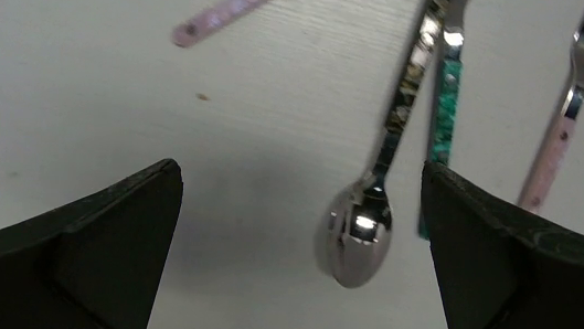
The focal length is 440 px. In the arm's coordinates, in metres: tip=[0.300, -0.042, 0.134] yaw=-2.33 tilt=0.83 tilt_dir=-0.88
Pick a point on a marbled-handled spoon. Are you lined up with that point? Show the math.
Marbled-handled spoon: pixel (361, 220)
Spot straight below the gripper: (282, 137)
Gap right in the picture ≈ 0.045 m
Gap up in the picture ≈ -0.048 m
Picture right, in the arm's axes = (cos(yaw), sin(yaw)) = (cos(-2.33), sin(-2.33)) = (-0.688, -0.725)
Picture up, in the arm's axes = (-sin(yaw), cos(yaw)) = (0.725, -0.688)
Move = gap right × picture right + gap up × picture up = 0.045 × (-0.688, -0.725) + (-0.048) × (0.725, -0.688) = (-0.066, 0.000) m
Goal = tip + move = (0.300, -0.042) + (-0.066, 0.000) = (0.234, -0.042) m
Length of the move = √((-0.066)² + 0.000²) = 0.066 m
Lined up (within 0.02 m)? 0.066 ≥ 0.02, so no
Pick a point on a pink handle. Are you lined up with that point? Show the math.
Pink handle: pixel (548, 162)
Spot straight below the gripper: (282, 137)
Gap right in the picture ≈ 0.176 m
Gap up in the picture ≈ -0.017 m
Picture right, in the arm's axes = (cos(yaw), sin(yaw)) = (cos(-2.33), sin(-2.33)) = (-0.688, -0.725)
Picture up, in the arm's axes = (-sin(yaw), cos(yaw)) = (0.725, -0.688)
Move = gap right × picture right + gap up × picture up = 0.176 × (-0.688, -0.725) + (-0.017) × (0.725, -0.688) = (-0.133, -0.116) m
Goal = tip + move = (0.300, -0.042) + (-0.133, -0.116) = (0.167, -0.158) m
Length of the move = √((-0.133)² + (-0.116)²) = 0.176 m
Lined up (within 0.02 m)? 0.176 ≥ 0.02, so no
